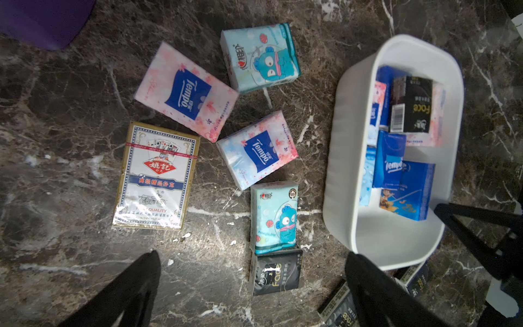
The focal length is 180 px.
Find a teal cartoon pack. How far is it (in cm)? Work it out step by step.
Position in the image: (258, 50)
Endpoints: (226, 63), (294, 47)
Apparent size = sqrt((294 - 226)^2 + (63 - 47)^2) = 70 px
Real size ≈ 7.3 cm
Distance = focal length * real size / apparent size = 180 * 7.3 / 70 = 18.8 cm
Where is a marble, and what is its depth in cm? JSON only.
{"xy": [69, 108], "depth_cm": 15.5}
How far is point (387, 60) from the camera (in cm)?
22.3
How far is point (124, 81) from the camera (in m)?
0.17
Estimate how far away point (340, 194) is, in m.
0.22
